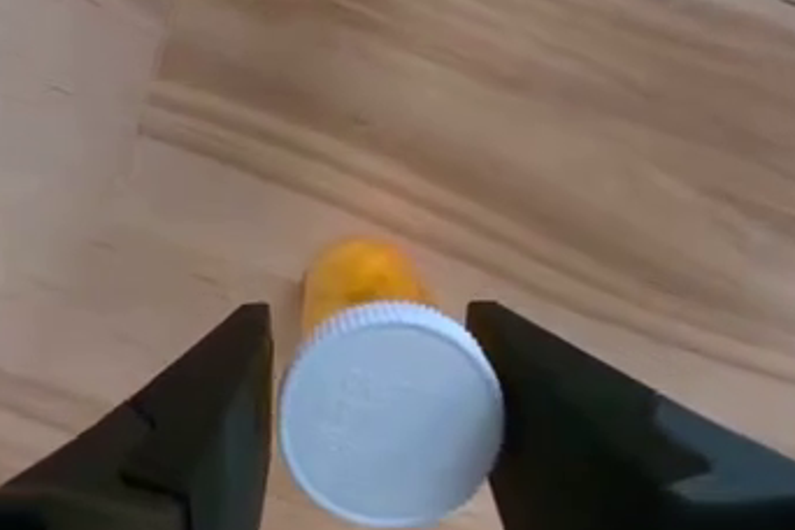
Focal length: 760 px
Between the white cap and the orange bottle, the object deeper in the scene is the orange bottle.
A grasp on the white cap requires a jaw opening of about 2.5 cm.
